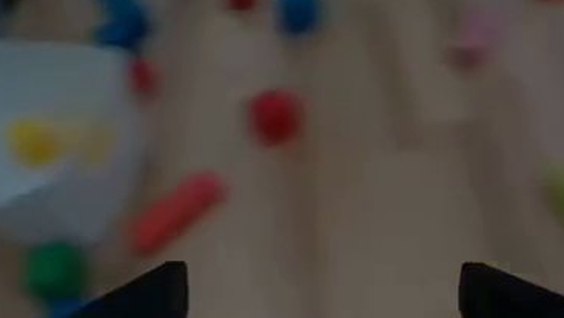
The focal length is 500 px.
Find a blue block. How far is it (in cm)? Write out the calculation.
Location: (298, 2)
Edge pixels: (279, 13), (320, 7)
Apparent size = √((320 - 279)² + (13 - 7)²) = 41 px
True size ≈ 4.0 cm
Distance from the camera = focal length × true size / apparent size = 500 × 4.0 / 41 = 48.8 cm
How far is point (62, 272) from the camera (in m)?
0.325
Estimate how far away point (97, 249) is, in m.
0.367
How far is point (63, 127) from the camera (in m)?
0.440
